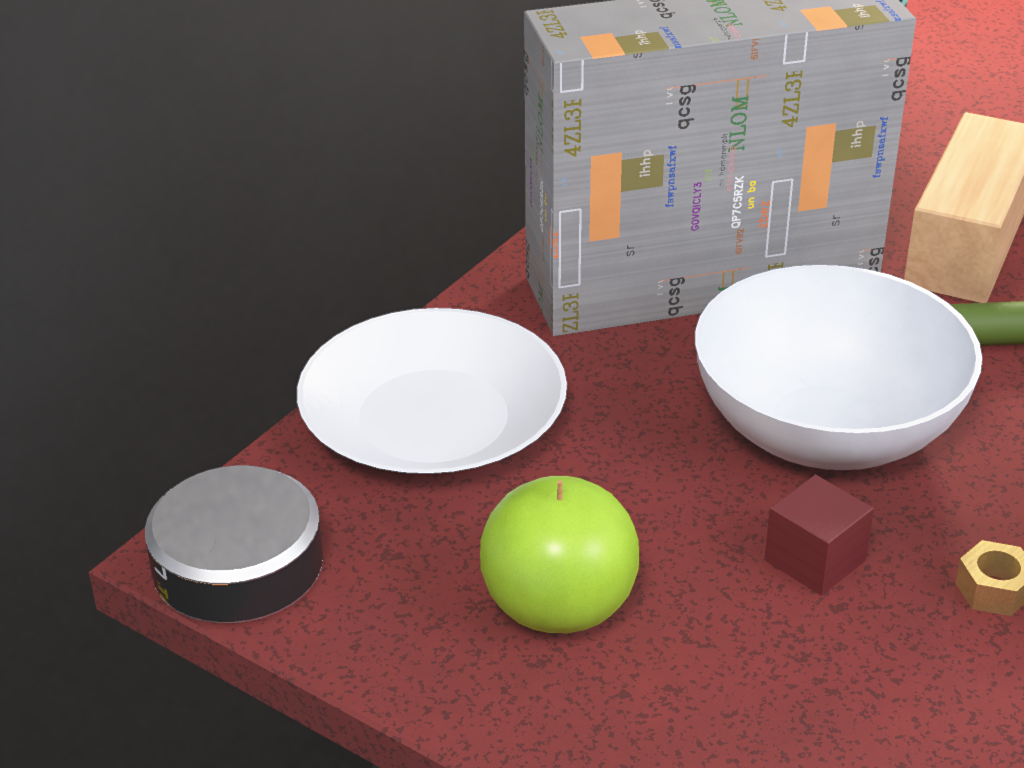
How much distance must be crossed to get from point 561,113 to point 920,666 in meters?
0.346

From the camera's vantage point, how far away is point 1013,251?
1101 millimetres

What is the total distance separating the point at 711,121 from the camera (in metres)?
0.971

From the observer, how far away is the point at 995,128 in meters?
1.111

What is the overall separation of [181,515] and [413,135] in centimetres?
70.9

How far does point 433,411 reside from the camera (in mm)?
973

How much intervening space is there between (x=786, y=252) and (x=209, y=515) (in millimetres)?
386

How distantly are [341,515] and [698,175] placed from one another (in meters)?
0.280

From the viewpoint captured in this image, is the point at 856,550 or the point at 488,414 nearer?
the point at 856,550

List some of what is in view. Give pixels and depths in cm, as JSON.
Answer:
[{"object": "nut", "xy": [987, 587], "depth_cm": 84.1}, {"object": "block", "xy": [969, 210], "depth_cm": 103.4}]

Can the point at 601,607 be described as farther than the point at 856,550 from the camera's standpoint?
No

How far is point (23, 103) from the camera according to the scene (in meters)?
1.124

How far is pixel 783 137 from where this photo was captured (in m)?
0.989

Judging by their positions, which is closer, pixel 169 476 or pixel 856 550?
pixel 856 550

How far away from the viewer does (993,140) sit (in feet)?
3.605

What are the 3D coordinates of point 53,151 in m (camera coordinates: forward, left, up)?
(1.160, 0.303, 0.154)

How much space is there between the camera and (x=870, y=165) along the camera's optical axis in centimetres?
101.5

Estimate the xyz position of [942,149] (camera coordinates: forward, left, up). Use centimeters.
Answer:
(120.2, -29.5, 16.1)
